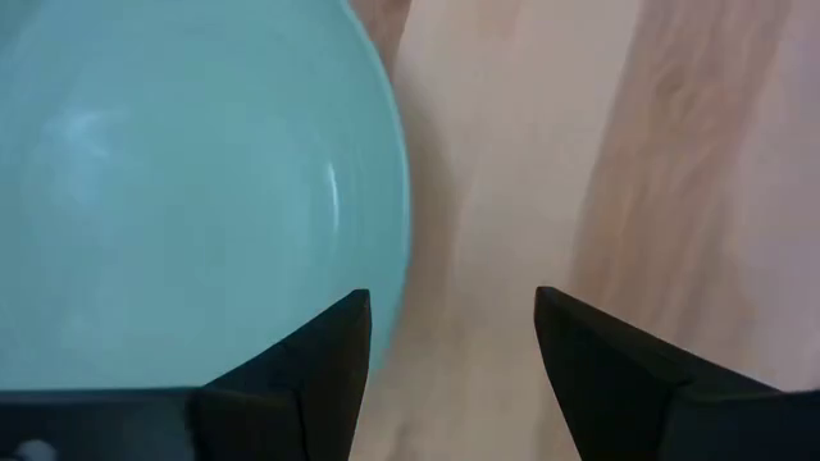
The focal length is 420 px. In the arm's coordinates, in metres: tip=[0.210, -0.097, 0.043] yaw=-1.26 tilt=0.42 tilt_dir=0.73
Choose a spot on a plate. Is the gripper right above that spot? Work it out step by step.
Plate: pixel (180, 192)
Where the gripper would land: (465, 287)
Gap right in the picture ≈ -0.128 m
Gap up in the picture ≈ 0.041 m
Picture right, in the arm's axes = (cos(yaw), sin(yaw)) = (cos(-1.26), sin(-1.26)) = (0.306, -0.952)
Picture up, in the arm's axes = (-sin(yaw), cos(yaw)) = (0.952, 0.306)
Move = gap right × picture right + gap up × picture up = -0.128 × (0.306, -0.952) + 0.041 × (0.952, 0.306) = (0.000, 0.134) m
Target = tip + move = (0.210, -0.097) + (0.000, 0.134) = (0.210, 0.037) m
Length of the move = √(0.000² + 0.134²) = 0.134 m
Lined up (within 0.02 m)? 0.134 ≥ 0.02, so no
